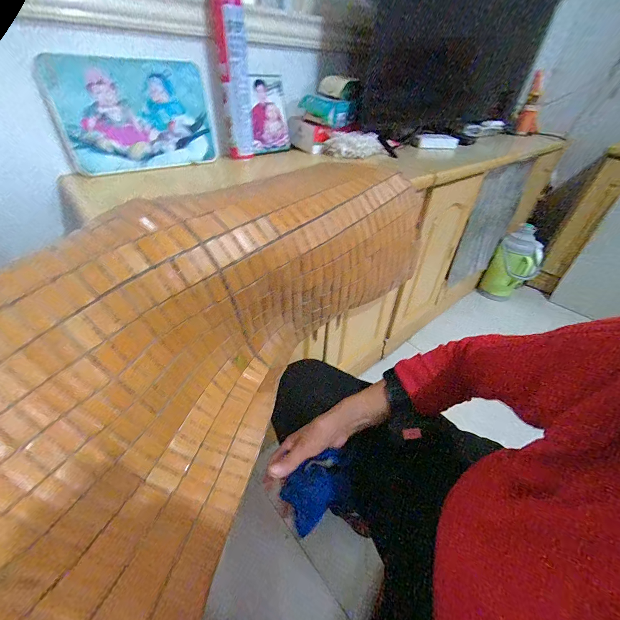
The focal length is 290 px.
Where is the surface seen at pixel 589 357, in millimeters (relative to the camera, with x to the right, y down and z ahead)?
(323, 54, 335)

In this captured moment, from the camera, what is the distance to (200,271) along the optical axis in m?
0.385

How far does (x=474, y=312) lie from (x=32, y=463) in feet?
5.528

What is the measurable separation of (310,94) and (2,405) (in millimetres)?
919

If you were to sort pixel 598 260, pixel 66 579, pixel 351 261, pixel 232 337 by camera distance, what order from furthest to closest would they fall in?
pixel 598 260, pixel 351 261, pixel 232 337, pixel 66 579

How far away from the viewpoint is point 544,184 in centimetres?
152.1

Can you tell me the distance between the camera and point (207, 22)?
1.967ft

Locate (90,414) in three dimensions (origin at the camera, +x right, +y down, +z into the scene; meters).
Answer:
(-0.256, 0.121, 0.337)

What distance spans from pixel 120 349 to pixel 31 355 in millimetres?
80

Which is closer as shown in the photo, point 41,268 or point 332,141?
point 41,268

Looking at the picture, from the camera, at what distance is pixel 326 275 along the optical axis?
0.551 meters

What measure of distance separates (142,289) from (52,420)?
174 mm

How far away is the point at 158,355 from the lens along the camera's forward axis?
1.263ft

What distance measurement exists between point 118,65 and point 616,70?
2.511 m

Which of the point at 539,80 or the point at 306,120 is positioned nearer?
the point at 306,120

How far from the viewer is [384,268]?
2.213ft

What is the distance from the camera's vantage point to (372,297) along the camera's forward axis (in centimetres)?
70.7

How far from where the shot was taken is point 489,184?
4.136 feet

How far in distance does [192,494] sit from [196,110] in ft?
2.495

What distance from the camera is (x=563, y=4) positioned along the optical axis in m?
1.021

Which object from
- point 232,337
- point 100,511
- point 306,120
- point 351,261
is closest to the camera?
point 100,511

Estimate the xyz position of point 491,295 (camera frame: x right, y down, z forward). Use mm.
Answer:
(973, -77, 1556)

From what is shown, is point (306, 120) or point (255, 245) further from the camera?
point (306, 120)
